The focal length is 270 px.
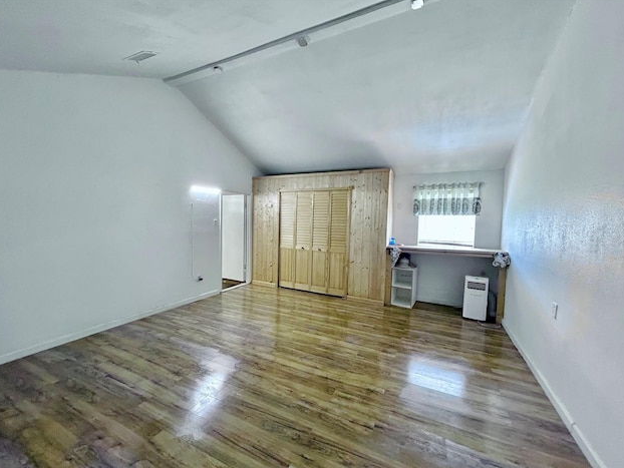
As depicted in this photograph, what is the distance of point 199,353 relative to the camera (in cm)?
276

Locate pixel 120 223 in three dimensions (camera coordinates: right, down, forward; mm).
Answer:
(-2417, -125, 3353)

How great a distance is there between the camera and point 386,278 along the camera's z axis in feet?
14.8

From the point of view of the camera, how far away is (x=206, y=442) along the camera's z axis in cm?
164

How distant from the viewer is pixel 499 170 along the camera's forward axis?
4.42 m

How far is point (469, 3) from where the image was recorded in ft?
7.10

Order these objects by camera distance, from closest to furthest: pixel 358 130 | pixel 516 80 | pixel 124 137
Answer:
pixel 516 80, pixel 124 137, pixel 358 130

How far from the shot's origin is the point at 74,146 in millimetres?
2884

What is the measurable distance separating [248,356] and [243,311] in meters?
1.41

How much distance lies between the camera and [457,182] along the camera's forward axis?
183 inches

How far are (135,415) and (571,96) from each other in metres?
4.04

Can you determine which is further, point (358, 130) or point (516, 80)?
point (358, 130)

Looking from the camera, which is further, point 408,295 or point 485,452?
point 408,295

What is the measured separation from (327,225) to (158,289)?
294cm

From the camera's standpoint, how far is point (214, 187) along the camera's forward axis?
4.67 metres

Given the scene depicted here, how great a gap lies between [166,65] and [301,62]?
155 centimetres

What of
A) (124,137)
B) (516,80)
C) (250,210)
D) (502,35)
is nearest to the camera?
(502,35)

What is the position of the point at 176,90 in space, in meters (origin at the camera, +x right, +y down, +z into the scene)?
(-2.00, -2.11, 3.93)

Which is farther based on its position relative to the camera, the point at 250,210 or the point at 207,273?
the point at 250,210

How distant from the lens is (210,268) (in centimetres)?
470

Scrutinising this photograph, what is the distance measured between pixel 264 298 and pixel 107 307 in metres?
2.26

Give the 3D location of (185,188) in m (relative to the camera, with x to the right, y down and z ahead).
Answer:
(-1.98, -0.70, 4.15)

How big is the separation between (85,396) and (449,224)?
5.26 metres
